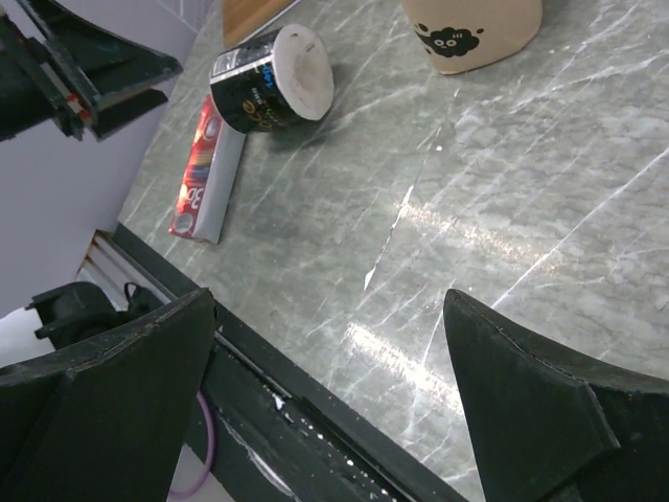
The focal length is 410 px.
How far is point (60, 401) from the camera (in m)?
0.07
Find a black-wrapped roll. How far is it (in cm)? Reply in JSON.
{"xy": [273, 83], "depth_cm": 40.5}
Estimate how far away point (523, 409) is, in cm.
8.3
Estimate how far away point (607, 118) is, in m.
0.31
